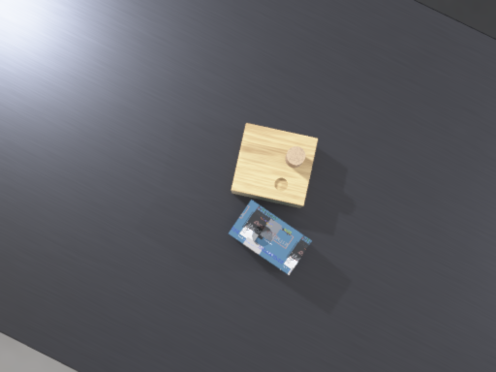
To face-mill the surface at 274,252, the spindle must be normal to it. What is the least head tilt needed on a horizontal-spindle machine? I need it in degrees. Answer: 90 deg
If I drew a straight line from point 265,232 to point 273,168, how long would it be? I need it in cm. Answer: 7 centimeters
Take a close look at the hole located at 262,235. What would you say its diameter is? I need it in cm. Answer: 2 centimeters
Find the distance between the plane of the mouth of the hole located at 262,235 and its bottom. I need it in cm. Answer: 1 centimeter
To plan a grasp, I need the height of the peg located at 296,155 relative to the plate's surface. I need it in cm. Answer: 3 centimeters
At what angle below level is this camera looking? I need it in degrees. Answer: 86 deg
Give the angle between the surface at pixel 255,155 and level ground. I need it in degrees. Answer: 0 deg
